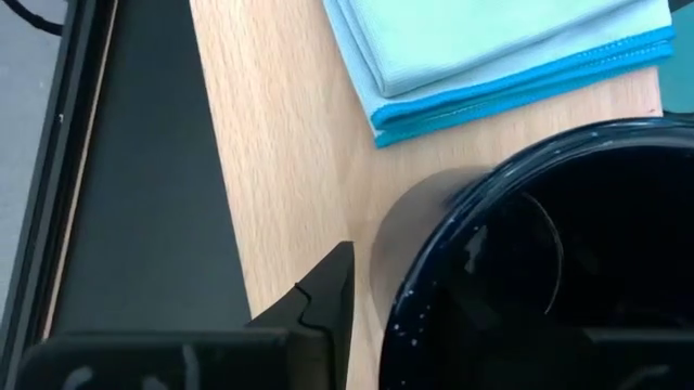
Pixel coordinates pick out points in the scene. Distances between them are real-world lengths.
Q: distance between the point at (613, 184) and the point at (241, 31)? 148 mm.
Is the point at (613, 184) or the point at (219, 101) the nearer one? The point at (613, 184).
Please estimate how far the point at (534, 103) lies from the point at (413, 96). 57 mm.
Is the point at (512, 236) located more distant from the camera compared to the point at (624, 125)? (yes/no) Yes.
